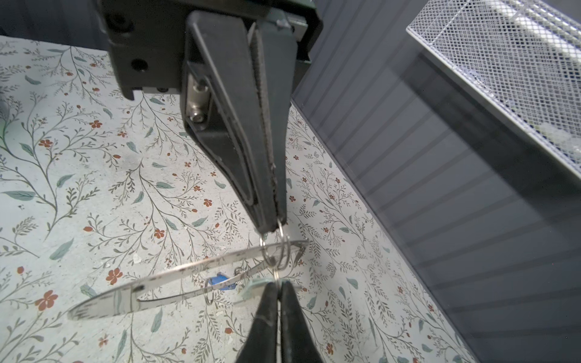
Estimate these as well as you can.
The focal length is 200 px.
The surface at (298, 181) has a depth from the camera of 21.6 in.
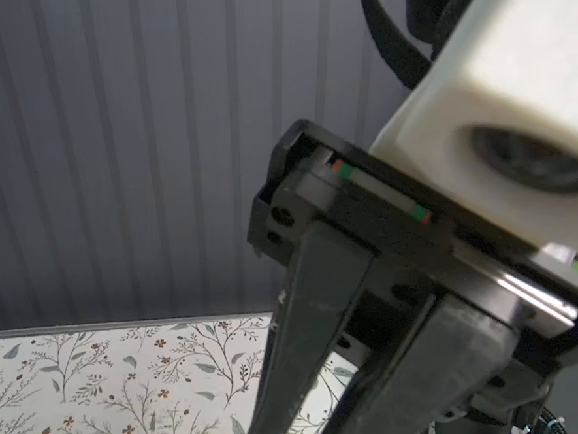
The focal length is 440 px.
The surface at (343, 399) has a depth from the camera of 6.1 in.
